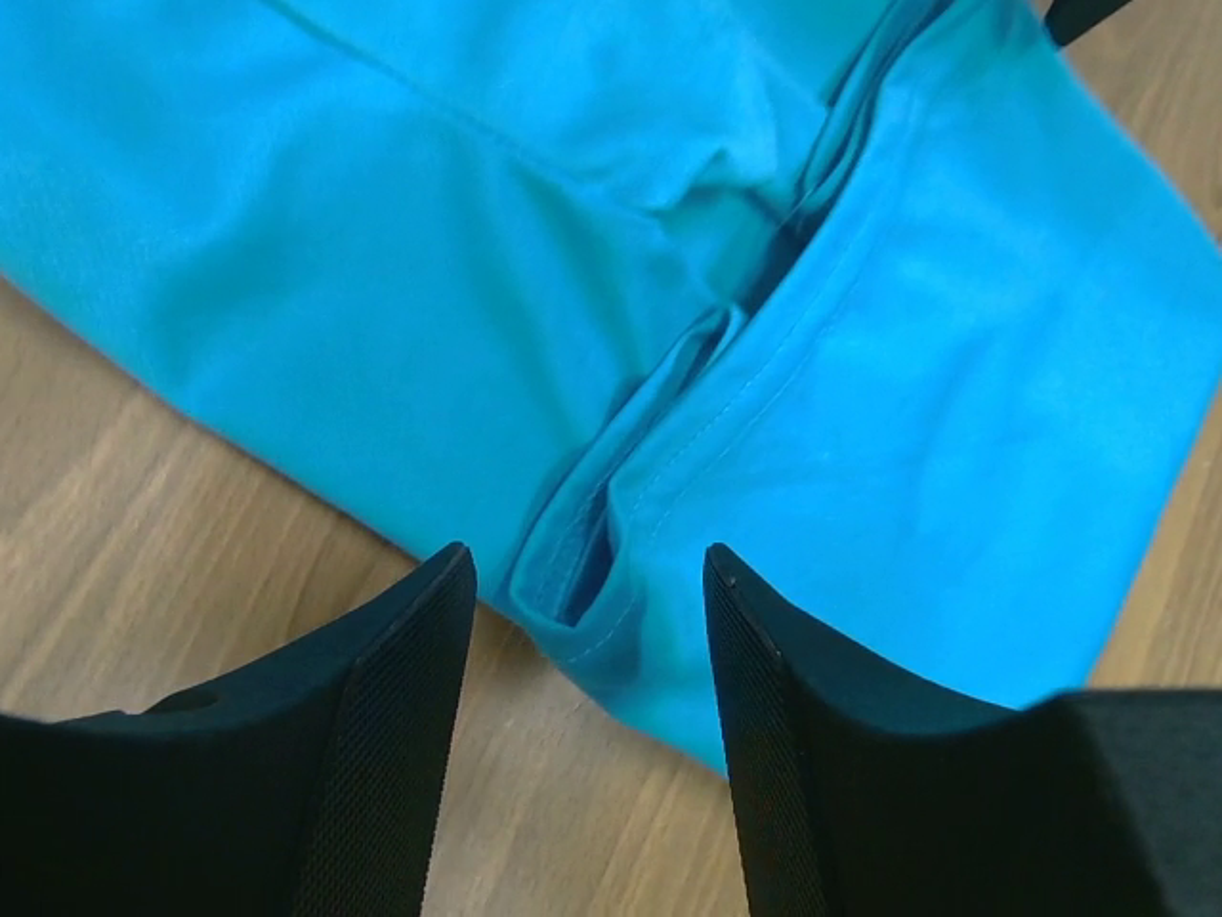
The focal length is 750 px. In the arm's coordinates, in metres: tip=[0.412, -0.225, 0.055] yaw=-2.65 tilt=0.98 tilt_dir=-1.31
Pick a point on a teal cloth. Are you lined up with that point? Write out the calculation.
Teal cloth: at (587, 291)
Where the gripper would land, going straight down: (548, 543)
Offset right in the image: about 0.009 m
Offset up in the image: about 0.062 m
Image right, in the arm's axes = (cos(yaw), sin(yaw)) = (cos(-2.65), sin(-2.65)) = (-0.882, -0.472)
Image up, in the arm's axes = (-sin(yaw), cos(yaw)) = (0.472, -0.882)
Move = offset right * image right + offset up * image up = 0.009 * (-0.882, -0.472) + 0.062 * (0.472, -0.882) = (0.021, -0.059) m
Target = tip + move = (0.412, -0.225) + (0.021, -0.059) = (0.433, -0.284) m
Distance to move = sqrt(0.021^2 + (-0.059)^2) = 0.063 m
Lined up (within 0.02 m)? 0.063 >= 0.02, so no
